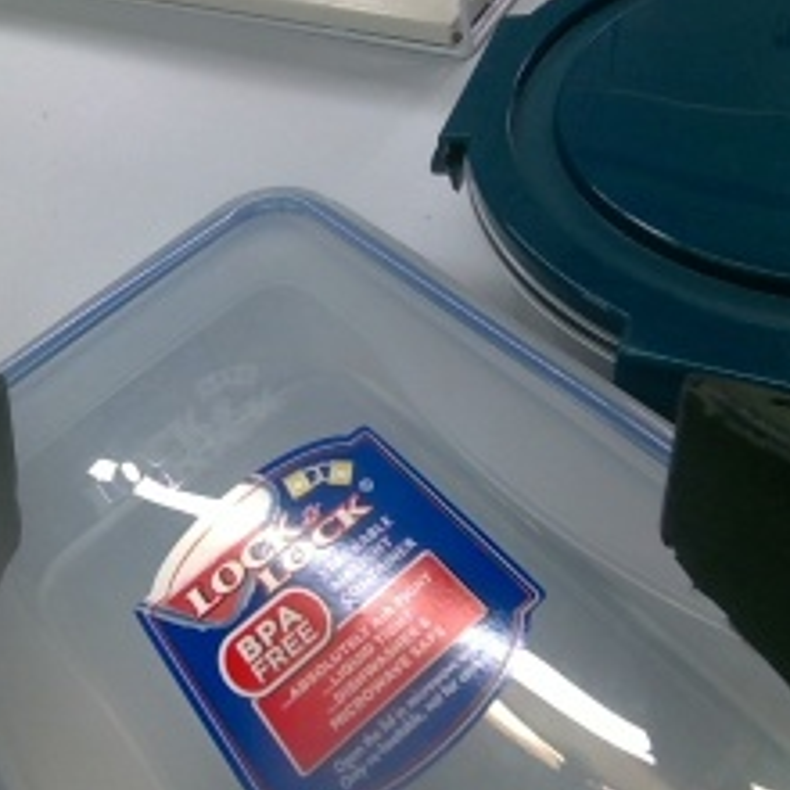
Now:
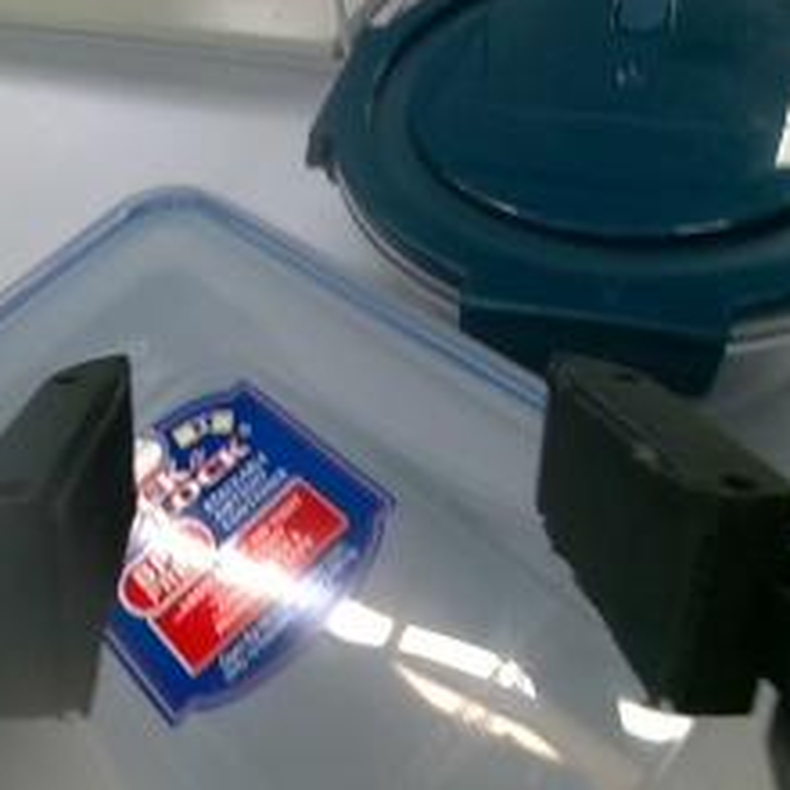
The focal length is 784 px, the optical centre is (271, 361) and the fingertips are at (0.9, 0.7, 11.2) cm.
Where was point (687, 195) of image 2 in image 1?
out of view
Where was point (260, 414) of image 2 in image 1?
[384, 469]
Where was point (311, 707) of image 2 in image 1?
out of view
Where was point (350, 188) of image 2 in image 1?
[484, 204]
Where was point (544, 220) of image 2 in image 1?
[723, 261]
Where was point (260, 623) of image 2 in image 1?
[382, 722]
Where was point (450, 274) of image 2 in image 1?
[609, 318]
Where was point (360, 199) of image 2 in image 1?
[498, 219]
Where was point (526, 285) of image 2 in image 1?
[701, 338]
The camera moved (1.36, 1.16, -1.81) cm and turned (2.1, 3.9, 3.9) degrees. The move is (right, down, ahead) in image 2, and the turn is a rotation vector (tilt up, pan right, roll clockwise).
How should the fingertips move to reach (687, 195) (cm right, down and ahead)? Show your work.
Match in image 1: out of view, so can't triangulate
Depth by eye ≈ 16.2 cm
Right of the camera = (x − centre x) × depth / focal length = (687 − 271) × 16.2 / 784 = 8.6 cm
Down from the camera = (y − centre y) × depth / focal length = (195 − 361) × 16.2 / 784 = -3.4 cm
Offset = (right, down, depth) − fingertips = (8.6, -3.4, 16.2) − (0.9, 0.7, 11.2) = (7.7, -4.1, 5.0) cm
If I closed now, would that point be between the fingertips? no
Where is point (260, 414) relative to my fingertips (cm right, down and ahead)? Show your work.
Match in image 1: (384, 469)
Lens distortion: small
Corrected for the turn = (384, 469) rotated by (-2.1, -3.9, -3.9) degrees = (339, 491)
Parallax in x = 339 − 260 = 79 px
Pixels from centre = 339 − 271 = 68 px
Depth = (focal length × move right − pixels from centre × move ahead) / parallax = (784 × 1.36 − 68 × (-1.81)) / 79 = (1066.24 − (-123.08)) / 79 = 1189.32 / 79 = 15.1 cm
Right of the camera = (x − centre x) × depth / focal length = (260 − 271) × 15.1 / 784 = -0.2 cm
Down from the camera = (y − centre y) × depth / focal length = (414 − 361) × 15.1 / 784 = 1.0 cm
Offset = (right, down, depth) − fingertips = (-0.2, 1.0, 15.1) − (0.9, 0.7, 11.2) = (-1.1, 0.3, 3.9) cm
If I closed now, would that point be between the fingertips? no
